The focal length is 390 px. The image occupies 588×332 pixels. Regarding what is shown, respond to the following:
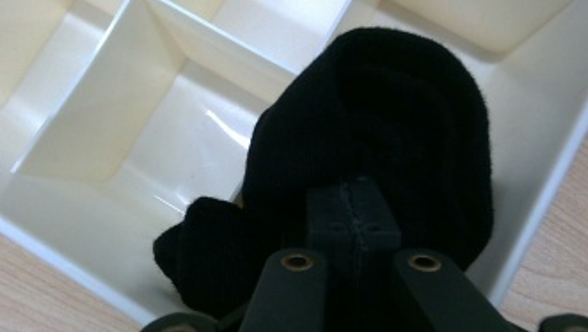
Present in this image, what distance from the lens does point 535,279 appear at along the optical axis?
14.2cm

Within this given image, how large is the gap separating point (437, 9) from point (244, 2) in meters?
0.078

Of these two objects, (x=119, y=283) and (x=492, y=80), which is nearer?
(x=119, y=283)

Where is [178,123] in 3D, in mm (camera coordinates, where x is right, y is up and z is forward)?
(-46, 17, 157)

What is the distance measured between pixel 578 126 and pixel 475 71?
8.7 centimetres

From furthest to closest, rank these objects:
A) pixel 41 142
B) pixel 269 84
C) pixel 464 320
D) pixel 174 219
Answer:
pixel 174 219 > pixel 269 84 > pixel 41 142 > pixel 464 320

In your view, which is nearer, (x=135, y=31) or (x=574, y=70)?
(x=574, y=70)

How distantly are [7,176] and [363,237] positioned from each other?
9.8cm

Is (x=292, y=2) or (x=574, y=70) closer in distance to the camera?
(x=574, y=70)

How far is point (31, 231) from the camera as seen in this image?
0.078 metres

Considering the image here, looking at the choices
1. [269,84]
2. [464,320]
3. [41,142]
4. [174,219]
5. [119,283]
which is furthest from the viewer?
[174,219]

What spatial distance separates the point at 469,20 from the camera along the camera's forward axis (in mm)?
143

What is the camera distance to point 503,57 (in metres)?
0.148

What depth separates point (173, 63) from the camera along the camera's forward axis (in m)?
0.152

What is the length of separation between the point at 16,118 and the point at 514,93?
0.190 metres

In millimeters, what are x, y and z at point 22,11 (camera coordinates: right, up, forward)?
(-103, 58, 149)

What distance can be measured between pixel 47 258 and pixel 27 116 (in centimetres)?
11.2

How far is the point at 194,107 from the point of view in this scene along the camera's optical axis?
0.158m

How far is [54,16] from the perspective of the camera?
0.163 meters

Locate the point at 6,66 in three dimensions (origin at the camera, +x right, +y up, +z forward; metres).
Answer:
(-0.113, 0.039, 0.154)

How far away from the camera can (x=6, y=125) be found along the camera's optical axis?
160mm

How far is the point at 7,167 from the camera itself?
11.7 centimetres

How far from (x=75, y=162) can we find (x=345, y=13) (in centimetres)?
9.8
